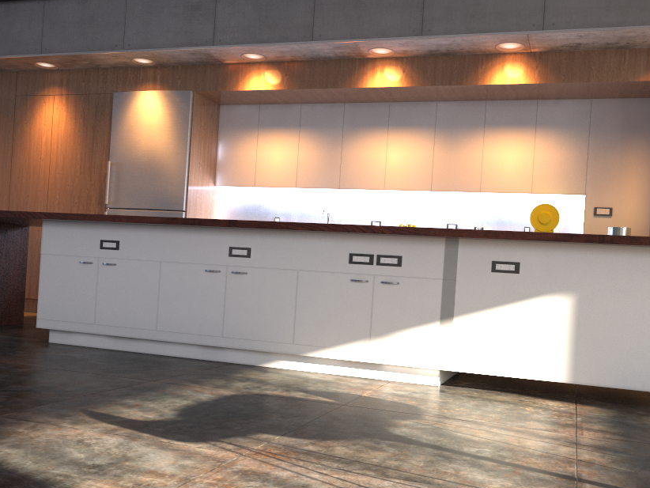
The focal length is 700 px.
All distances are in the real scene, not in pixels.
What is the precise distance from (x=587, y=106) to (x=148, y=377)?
15.7 feet

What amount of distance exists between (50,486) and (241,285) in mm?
2773

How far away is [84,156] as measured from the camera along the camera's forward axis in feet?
25.5

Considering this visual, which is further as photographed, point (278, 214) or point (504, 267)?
point (278, 214)

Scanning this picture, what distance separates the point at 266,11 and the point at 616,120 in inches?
133

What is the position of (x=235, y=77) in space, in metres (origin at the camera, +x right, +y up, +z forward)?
(-0.91, 1.68, 7.21)

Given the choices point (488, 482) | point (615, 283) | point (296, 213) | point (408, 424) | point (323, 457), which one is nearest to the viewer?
point (488, 482)

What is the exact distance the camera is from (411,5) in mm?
6107

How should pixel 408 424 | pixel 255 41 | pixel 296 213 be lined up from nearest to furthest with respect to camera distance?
1. pixel 408 424
2. pixel 255 41
3. pixel 296 213

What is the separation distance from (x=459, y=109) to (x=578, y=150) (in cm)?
121

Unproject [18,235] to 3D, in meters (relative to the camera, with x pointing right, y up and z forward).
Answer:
(-2.80, 0.08, 6.48)

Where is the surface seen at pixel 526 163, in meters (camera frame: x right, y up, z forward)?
(1.93, 0.77, 6.70)

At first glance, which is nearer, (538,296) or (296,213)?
(538,296)

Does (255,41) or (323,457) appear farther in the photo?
(255,41)

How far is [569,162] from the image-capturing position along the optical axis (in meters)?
6.57

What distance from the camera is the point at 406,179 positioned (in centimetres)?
709

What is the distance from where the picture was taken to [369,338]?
4.38 metres

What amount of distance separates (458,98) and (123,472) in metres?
5.53

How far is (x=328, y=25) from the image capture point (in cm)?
636

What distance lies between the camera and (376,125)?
285 inches

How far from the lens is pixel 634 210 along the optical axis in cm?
634

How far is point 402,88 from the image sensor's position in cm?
668

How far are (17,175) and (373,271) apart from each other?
5361 millimetres
